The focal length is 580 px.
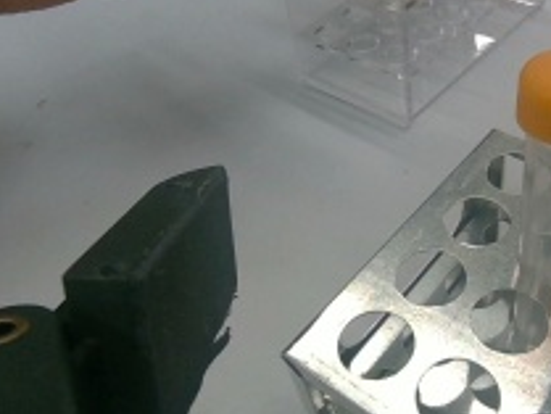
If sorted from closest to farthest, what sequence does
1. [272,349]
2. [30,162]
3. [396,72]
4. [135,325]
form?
[135,325] < [272,349] < [396,72] < [30,162]

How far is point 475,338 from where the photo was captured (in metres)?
0.131

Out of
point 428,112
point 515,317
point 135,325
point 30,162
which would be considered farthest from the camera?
point 30,162

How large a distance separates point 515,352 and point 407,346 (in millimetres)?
26

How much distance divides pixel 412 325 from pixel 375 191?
0.466 feet

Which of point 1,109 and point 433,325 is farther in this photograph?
point 1,109

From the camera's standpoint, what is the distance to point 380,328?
141mm

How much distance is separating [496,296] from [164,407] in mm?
93

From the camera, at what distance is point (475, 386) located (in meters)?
0.126

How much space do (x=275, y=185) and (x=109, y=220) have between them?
81 millimetres

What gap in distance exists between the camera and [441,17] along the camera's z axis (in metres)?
0.317

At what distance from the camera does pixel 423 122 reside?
0.986ft

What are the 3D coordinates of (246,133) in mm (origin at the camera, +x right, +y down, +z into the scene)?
(-14, -41, 324)

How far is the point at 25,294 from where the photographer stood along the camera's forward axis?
0.275m

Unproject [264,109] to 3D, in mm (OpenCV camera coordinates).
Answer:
(-5, -56, 336)

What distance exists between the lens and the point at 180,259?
0.082 metres

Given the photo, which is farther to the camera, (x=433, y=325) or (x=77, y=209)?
(x=77, y=209)

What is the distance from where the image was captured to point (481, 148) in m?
0.175

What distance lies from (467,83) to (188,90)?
16.7cm

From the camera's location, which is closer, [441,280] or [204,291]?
[204,291]

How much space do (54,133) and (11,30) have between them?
14.8 centimetres

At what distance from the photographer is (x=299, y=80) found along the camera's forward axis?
350 millimetres

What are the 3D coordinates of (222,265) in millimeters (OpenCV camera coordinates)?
(-8, 9, 96)
